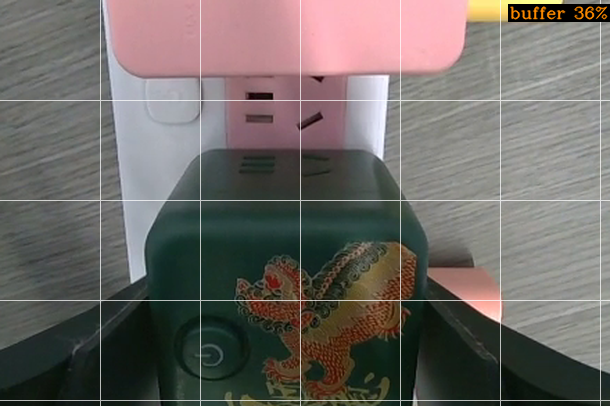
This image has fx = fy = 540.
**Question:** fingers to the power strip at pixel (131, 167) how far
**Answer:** 2.3 inches

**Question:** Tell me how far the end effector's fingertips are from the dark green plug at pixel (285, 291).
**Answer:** 1.7 inches

